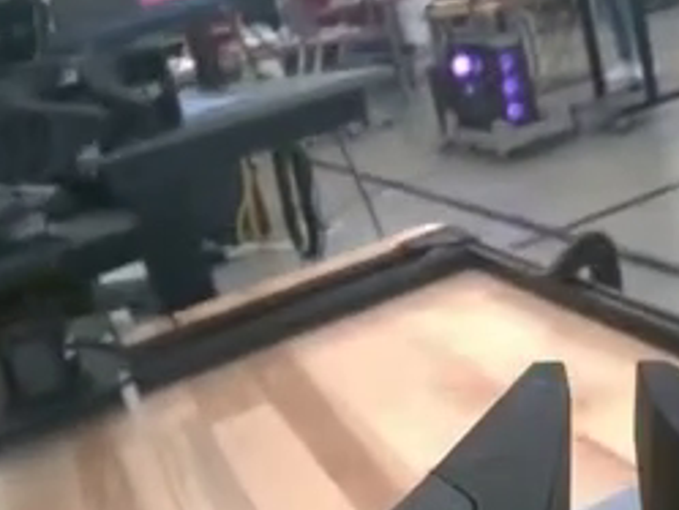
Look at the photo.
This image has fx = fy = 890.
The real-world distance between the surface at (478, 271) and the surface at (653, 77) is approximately 4.80 m.
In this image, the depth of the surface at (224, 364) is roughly 0.76 m.
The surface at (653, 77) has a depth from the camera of 5.12 m.
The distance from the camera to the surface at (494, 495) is 0.07 m.
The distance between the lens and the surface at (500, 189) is 4.35 m.
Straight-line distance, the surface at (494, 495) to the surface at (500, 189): 4.37 m.
